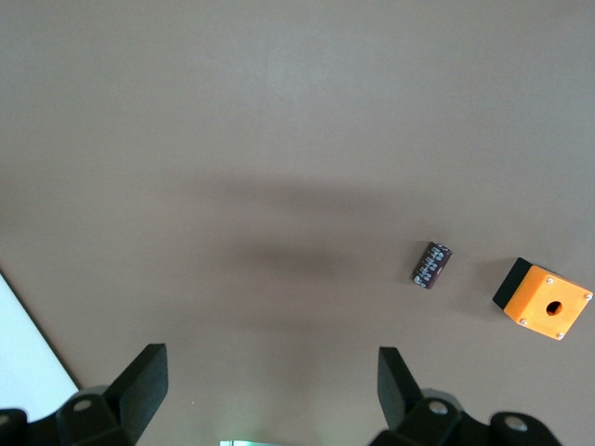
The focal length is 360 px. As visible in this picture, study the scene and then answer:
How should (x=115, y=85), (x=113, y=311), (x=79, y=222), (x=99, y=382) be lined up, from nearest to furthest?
(x=115, y=85)
(x=79, y=222)
(x=113, y=311)
(x=99, y=382)

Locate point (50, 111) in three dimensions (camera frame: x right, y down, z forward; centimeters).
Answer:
(-32.1, -14.6, 45.9)

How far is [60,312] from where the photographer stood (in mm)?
540

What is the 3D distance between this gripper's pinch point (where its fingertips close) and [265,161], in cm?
34.6

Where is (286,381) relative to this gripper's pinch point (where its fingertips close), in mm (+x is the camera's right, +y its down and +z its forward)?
(-10, 192, 411)

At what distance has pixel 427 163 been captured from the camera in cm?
47.7

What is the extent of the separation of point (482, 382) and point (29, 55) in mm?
792

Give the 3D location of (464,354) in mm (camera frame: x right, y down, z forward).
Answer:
(258, 204, 560)

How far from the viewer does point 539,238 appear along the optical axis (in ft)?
1.661

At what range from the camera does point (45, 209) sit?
49.5 centimetres

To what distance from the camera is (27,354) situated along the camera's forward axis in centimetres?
51.1

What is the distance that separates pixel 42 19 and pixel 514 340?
782 millimetres

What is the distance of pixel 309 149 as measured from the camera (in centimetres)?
47.2

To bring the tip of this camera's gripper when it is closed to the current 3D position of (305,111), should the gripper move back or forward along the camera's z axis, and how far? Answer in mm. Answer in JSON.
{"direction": "forward", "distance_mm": 295}

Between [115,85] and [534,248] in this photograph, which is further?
[534,248]

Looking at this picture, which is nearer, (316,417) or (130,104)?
(130,104)

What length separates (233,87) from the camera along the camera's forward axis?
451mm

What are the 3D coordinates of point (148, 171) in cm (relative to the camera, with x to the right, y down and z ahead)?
(-20.3, -7.1, 48.0)

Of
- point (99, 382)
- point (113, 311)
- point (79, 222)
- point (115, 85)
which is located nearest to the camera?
point (115, 85)

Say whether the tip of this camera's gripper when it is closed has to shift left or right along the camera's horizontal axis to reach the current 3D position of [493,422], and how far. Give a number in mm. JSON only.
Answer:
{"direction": "right", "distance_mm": 64}

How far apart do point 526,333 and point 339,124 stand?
16.88 inches

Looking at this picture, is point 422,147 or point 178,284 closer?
point 422,147

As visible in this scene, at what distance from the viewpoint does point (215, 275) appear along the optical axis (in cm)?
52.3

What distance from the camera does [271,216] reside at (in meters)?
0.497

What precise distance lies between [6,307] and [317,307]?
445 mm

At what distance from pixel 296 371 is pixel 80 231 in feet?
1.254

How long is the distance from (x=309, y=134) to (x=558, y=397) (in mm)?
585
